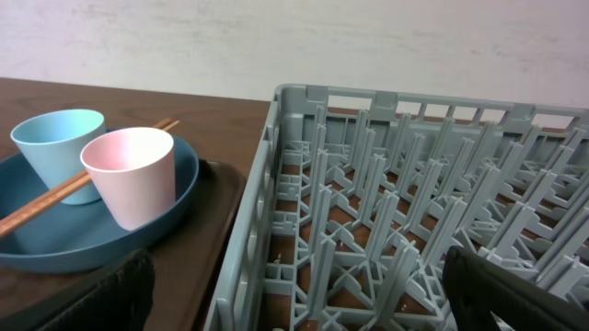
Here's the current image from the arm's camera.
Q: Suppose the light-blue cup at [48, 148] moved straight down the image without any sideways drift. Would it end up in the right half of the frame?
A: no
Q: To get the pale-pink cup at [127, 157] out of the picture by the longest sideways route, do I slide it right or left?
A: right
